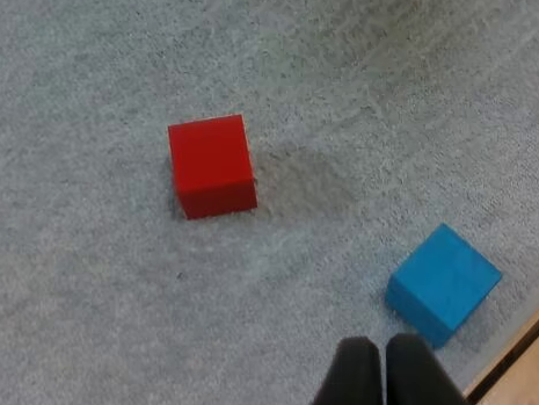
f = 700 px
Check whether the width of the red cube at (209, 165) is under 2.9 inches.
Yes.
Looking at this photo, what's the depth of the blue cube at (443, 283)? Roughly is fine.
13 inches.
